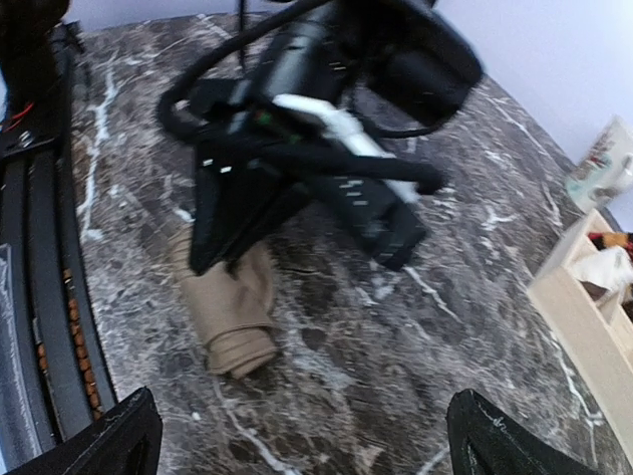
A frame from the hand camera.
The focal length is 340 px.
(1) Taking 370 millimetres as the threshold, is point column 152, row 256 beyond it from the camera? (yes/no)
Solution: no
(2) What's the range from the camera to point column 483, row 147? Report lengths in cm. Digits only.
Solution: 40.7
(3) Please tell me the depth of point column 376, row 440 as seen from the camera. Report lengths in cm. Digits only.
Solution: 18.7
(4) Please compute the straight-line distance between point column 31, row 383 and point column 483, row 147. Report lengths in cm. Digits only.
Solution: 51.5
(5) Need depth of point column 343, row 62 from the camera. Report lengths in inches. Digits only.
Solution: 7.0
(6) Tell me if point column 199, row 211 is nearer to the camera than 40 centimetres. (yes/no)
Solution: yes
